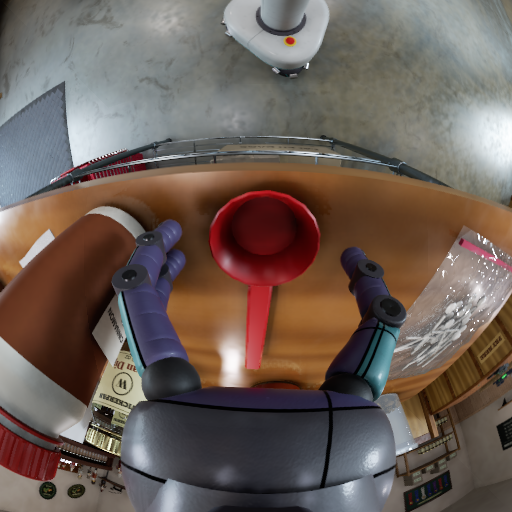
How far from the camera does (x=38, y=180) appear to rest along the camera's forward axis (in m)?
1.03

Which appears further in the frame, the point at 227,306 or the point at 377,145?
the point at 377,145

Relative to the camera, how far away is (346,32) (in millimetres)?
606

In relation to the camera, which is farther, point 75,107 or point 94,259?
point 75,107

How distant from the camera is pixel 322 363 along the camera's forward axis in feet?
0.69

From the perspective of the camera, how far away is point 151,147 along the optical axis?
79.6 cm

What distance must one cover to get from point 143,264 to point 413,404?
3.46 m

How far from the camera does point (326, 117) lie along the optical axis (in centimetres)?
89.8

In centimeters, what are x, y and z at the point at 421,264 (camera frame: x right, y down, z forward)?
(12.4, 0.6, 13.2)

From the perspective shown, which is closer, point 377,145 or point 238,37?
point 238,37

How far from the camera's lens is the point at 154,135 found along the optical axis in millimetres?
960

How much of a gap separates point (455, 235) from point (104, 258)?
0.22m

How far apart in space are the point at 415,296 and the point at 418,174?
299 mm

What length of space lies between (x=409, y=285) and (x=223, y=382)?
0.24m

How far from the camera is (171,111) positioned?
0.89m

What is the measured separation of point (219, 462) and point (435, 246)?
174 mm

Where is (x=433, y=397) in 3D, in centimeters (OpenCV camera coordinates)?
(230.0, 183.4, 174.6)

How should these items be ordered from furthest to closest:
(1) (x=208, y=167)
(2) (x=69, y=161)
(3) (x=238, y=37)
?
(2) (x=69, y=161), (3) (x=238, y=37), (1) (x=208, y=167)

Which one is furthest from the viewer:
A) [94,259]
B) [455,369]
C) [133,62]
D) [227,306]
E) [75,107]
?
[455,369]

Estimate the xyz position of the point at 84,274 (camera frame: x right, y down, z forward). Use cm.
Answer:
(-7.3, 0.8, 7.3)

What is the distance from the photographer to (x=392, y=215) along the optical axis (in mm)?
112

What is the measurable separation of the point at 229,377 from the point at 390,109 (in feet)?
4.34

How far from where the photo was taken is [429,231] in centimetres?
11.6
